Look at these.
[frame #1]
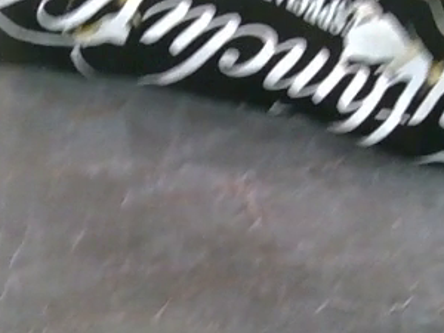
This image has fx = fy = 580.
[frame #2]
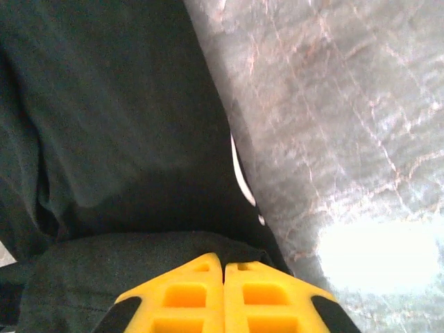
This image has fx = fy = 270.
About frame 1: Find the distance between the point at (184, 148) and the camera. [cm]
22.4 cm
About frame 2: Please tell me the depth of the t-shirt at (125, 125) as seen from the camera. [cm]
13.2 cm
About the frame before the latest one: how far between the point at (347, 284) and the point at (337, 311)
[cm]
1.0 cm
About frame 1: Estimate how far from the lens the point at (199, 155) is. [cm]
22.2 cm
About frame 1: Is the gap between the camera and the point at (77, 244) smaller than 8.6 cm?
no
